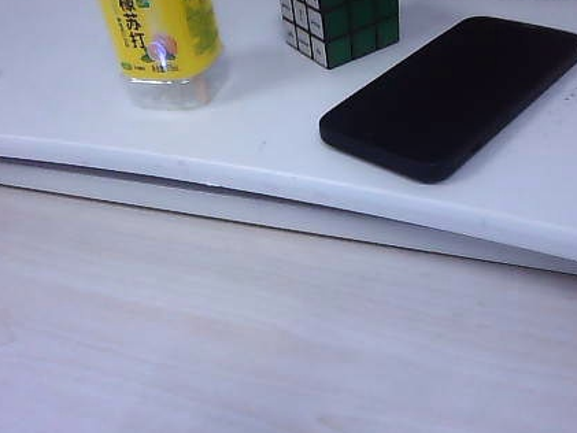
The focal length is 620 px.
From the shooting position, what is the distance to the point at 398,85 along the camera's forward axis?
359mm

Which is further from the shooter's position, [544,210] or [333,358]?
[333,358]

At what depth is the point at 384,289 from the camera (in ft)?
1.110

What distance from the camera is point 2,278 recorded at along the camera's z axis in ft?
1.281

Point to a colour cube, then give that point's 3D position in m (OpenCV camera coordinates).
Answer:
(339,0), at (0.031, -0.133, 0.382)

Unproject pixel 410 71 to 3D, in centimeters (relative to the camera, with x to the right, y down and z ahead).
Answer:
(7.3, -8.6, 36.9)

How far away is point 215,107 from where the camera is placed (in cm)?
39.5

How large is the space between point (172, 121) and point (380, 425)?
8.68 inches

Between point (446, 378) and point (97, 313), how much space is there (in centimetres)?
19.3

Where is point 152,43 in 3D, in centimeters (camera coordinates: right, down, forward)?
(-7.8, -10.0, 36.1)

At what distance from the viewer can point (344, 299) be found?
0.337 metres

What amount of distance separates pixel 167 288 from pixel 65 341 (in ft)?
0.199

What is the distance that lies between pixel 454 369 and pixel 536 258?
0.072m

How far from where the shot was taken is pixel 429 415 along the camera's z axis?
27.7cm

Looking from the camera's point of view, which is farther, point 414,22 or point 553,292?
point 414,22

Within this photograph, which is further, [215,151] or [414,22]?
[414,22]

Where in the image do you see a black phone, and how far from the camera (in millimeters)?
(452,92), 345 millimeters

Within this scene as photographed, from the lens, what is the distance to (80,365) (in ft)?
1.079

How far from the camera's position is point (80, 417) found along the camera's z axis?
0.995ft
